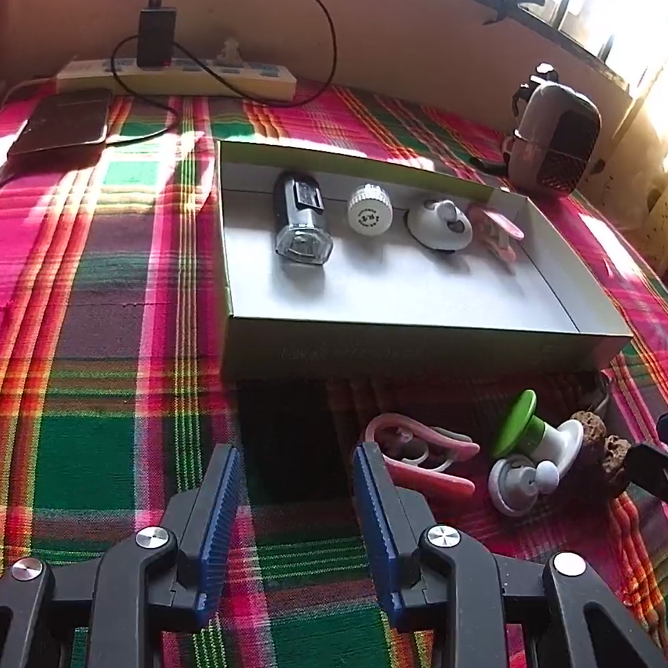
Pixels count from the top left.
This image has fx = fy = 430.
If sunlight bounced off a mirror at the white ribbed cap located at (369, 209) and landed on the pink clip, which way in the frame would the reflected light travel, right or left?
Right

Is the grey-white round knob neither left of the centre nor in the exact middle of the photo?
Yes

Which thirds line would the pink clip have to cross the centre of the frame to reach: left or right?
Left

